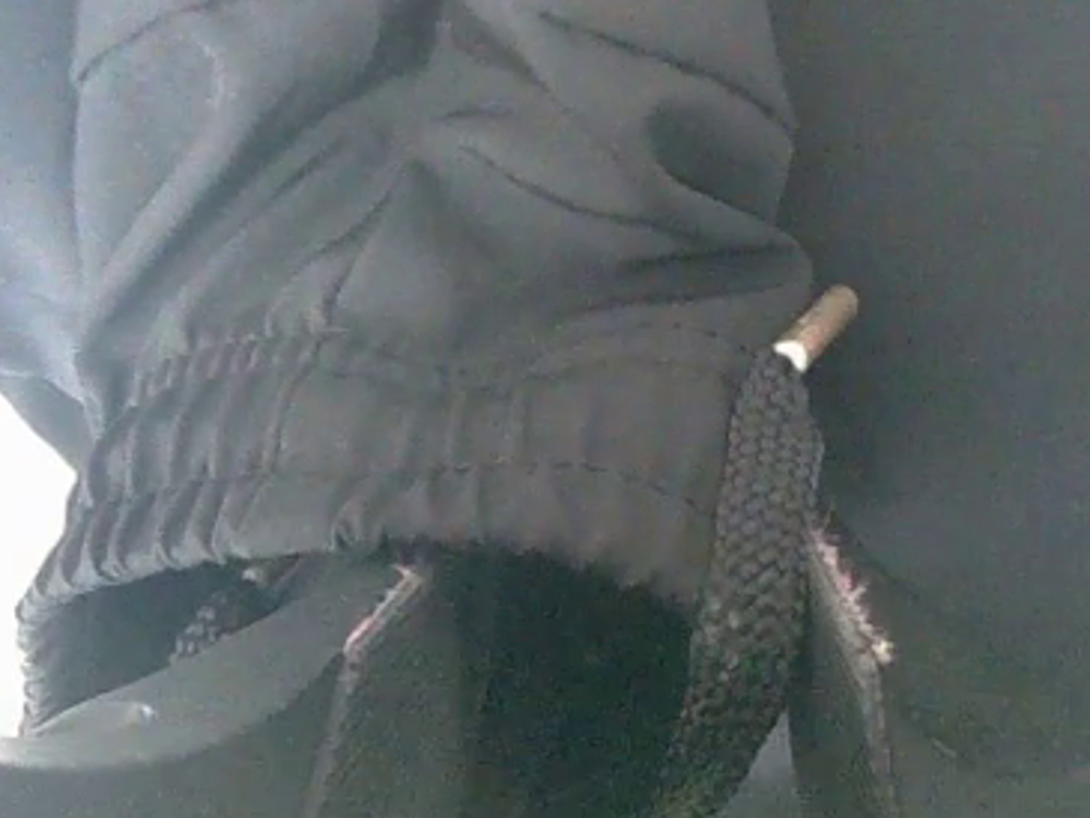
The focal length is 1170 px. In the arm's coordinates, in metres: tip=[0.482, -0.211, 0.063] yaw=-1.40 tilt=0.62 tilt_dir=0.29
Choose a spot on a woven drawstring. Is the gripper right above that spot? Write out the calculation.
Woven drawstring: pixel (751, 535)
Spot straight below the gripper: (655, 440)
Offset right in the picture ≈ 0.016 m
Offset up in the picture ≈ 0.008 m, ignoring height (the point only appears below the landing spot because of the viewpoint)
Picture right, in the arm's axes = (cos(yaw), sin(yaw)) = (cos(-1.40), sin(-1.40)) = (0.170, -0.985)
Picture up, in the arm's axes = (-sin(yaw), cos(yaw)) = (0.985, 0.170)
Move = offset right × picture right + offset up × picture up = 0.016 × (0.170, -0.985) + 0.008 × (0.985, 0.170) = (0.011, -0.014) m
Target = tip + move = (0.482, -0.211) + (0.011, -0.014) = (0.493, -0.225) m
Distance to move = √(0.011² + (-0.014)²) = 0.018 m
Lined up (within 0.02 m)? 0.018 < 0.02, so yes
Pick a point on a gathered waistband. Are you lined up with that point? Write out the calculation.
Gathered waistband: pixel (413, 431)
Spot straight below the gripper: (655, 440)
Offset right in the picture ≈ -0.017 m
Offset up in the picture ≈ 0.018 m
Picture right, in the arm's axes = (cos(yaw), sin(yaw)) = (cos(-1.40), sin(-1.40)) = (0.170, -0.985)
Picture up, in the arm's axes = (-sin(yaw), cos(yaw)) = (0.985, 0.170)
Move = offset right × picture right + offset up × picture up = -0.017 × (0.170, -0.985) + 0.018 × (0.985, 0.170) = (0.015, 0.020) m
Target = tip + move = (0.482, -0.211) + (0.015, 0.020) = (0.497, -0.191) m
Distance to move = √(0.015² + 0.020²) = 0.025 m
Lined up (within 0.02 m)? 0.025 ≥ 0.02, so no
